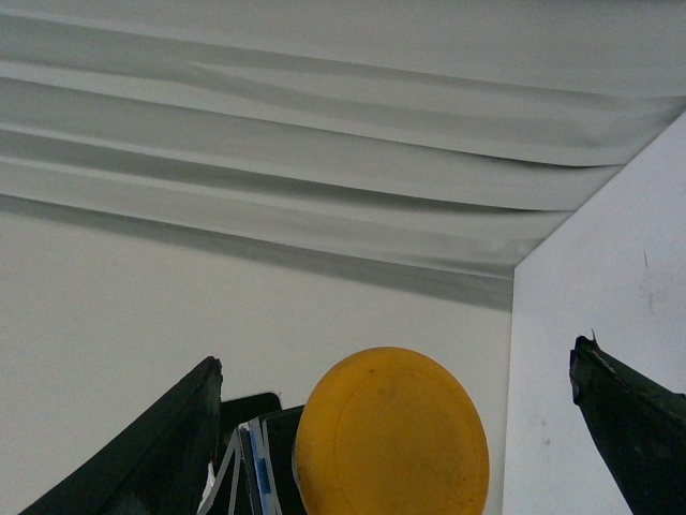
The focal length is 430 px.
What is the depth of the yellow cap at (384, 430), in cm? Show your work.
True size ≈ 3.9 cm
Opposite edges: (297, 430), (483, 430)
Size in the image = 483 − 297 = 186 px
Depth = focal length × true size / size in the image = 430 × 3.9 / 186 = 9.0 cm
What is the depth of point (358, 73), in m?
0.424
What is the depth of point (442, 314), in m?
0.856
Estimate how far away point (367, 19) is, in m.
0.355
